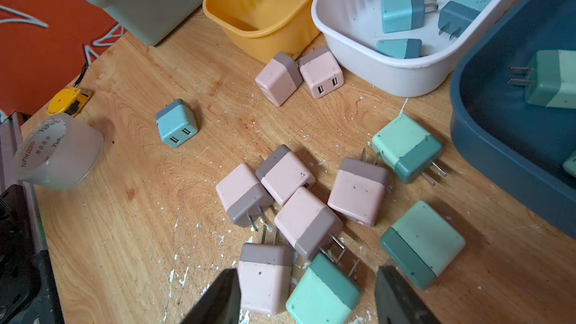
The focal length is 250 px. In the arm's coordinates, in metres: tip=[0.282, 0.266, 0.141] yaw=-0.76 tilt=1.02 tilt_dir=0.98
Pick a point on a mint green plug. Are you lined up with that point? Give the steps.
Mint green plug: at (322, 300)
Where the gripper would land if it went straight down: (345, 288)
Offset right in the image ≈ -0.017 m
Offset up in the image ≈ -0.007 m
Image right, in the arm's axes = (cos(yaw), sin(yaw)) = (cos(-0.76), sin(-0.76)) = (0.725, -0.689)
Image up, in the arm's axes = (-sin(yaw), cos(yaw)) = (0.689, 0.725)
Move = offset right * image right + offset up * image up = -0.017 * (0.725, -0.689) + (-0.007) * (0.689, 0.725) = (-0.017, 0.007) m
Goal = tip + move = (0.282, 0.266) + (-0.017, 0.007) = (0.265, 0.273) m
Distance to move = sqrt((-0.017)^2 + 0.007^2) = 0.018 m
Lined up (within 0.02 m)? 0.018 < 0.02, so yes
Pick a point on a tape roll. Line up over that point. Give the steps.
Tape roll: at (59, 153)
Where the gripper would land if it went straight down: (345, 288)
Offset right in the image ≈ -0.366 m
Offset up in the image ≈ 0.142 m
Image right, in the arm's axes = (cos(yaw), sin(yaw)) = (cos(-0.76), sin(-0.76)) = (0.725, -0.689)
Image up, in the arm's axes = (-sin(yaw), cos(yaw)) = (0.689, 0.725)
Move = offset right * image right + offset up * image up = -0.366 * (0.725, -0.689) + 0.142 * (0.689, 0.725) = (-0.168, 0.355) m
Goal = tip + move = (0.282, 0.266) + (-0.168, 0.355) = (0.114, 0.621) m
Distance to move = sqrt((-0.168)^2 + 0.355^2) = 0.393 m
Lined up to begin with (within 0.02 m)? 0.393 >= 0.02, so no
